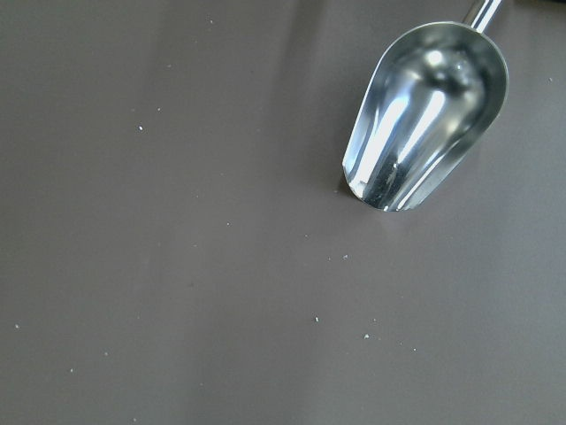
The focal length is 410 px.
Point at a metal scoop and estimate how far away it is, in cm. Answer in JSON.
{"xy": [437, 90], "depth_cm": 32.5}
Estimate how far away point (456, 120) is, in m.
0.32
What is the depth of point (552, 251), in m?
0.31
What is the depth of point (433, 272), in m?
0.32
